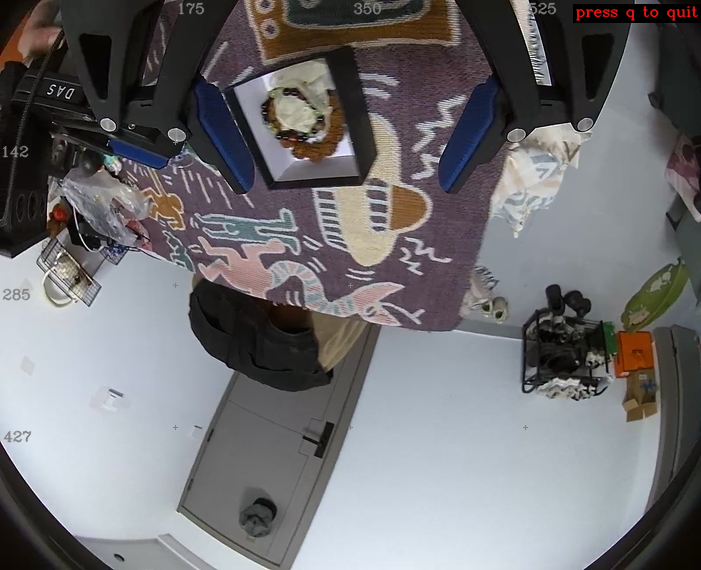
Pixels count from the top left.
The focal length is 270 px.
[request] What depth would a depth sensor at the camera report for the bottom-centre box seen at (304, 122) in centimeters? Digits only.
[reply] 22.4
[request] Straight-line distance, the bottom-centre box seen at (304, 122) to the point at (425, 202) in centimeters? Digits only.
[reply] 15.1
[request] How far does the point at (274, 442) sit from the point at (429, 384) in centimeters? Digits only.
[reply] 102.8
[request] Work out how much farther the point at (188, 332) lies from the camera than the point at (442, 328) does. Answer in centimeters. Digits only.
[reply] 84.0
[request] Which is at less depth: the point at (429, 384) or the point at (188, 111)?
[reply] point at (188, 111)
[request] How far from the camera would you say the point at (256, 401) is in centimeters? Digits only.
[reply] 155.6
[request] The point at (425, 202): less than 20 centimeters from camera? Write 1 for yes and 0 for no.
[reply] 0
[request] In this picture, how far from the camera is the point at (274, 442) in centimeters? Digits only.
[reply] 136.5
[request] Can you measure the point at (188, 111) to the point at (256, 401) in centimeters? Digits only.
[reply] 185.9
